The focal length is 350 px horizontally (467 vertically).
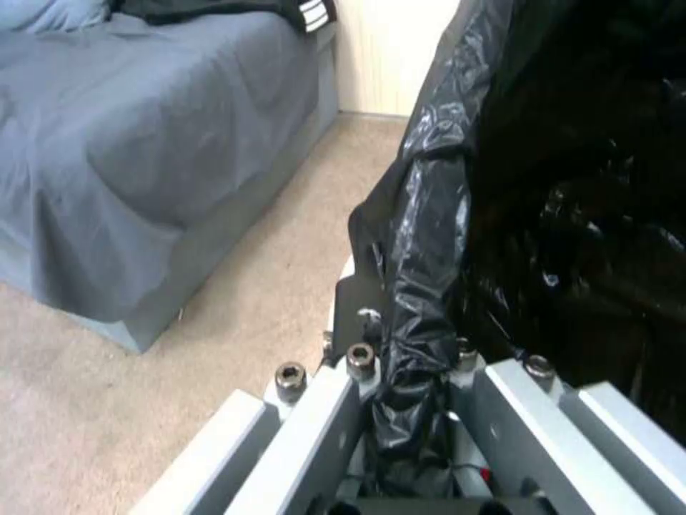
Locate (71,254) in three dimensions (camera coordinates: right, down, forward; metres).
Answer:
(-0.338, -0.007, 0.434)

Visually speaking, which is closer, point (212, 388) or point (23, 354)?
point (212, 388)

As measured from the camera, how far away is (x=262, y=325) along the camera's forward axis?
594 mm

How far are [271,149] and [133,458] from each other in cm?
46.9

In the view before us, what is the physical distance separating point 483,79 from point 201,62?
57.7 cm

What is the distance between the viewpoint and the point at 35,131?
435mm

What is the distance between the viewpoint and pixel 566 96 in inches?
6.66

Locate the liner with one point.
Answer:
[421, 300]

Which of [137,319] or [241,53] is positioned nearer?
[137,319]

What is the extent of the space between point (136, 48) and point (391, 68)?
1.958ft

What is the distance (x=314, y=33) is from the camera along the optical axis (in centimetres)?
80.3

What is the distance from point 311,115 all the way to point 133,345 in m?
0.573

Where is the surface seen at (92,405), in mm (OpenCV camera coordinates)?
(-389, 167, 542)

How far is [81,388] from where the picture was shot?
0.568m

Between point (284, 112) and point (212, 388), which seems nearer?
point (212, 388)

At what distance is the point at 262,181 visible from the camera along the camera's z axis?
0.780m

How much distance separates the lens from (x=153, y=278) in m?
0.483

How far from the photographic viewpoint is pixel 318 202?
31.53 inches
